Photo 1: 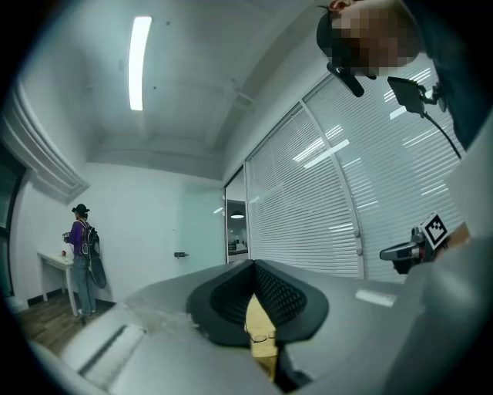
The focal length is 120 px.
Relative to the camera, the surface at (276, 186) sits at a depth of 3.6 feet.
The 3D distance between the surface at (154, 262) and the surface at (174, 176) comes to 5.0 feet.
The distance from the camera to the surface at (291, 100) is 3.0 feet.
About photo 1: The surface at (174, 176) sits 6.4 feet from the camera.
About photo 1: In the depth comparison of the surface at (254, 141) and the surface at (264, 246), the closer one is the surface at (264, 246).
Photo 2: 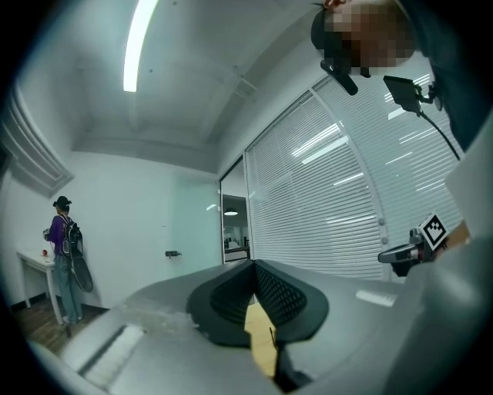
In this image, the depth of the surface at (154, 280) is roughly 3.7 feet.
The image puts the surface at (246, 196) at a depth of 4.5 feet.
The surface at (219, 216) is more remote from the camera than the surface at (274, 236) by 3.2 feet.
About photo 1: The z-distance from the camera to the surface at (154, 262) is 4.5 feet.
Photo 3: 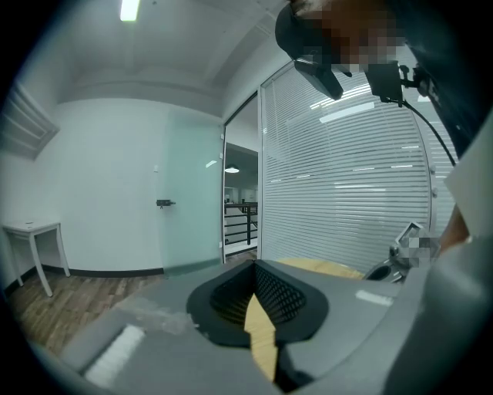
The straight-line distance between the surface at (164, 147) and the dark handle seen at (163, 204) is 2.4 feet.
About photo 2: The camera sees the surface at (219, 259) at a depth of 5.7 feet.
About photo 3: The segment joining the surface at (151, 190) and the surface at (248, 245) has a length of 6.3 feet.
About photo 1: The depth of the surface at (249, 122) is 5.5 feet.
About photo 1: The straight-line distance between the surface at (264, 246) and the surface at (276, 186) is 2.0 feet.
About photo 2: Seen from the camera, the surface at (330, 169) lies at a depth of 2.2 feet.
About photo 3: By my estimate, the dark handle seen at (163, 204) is 3.9 feet from the camera.
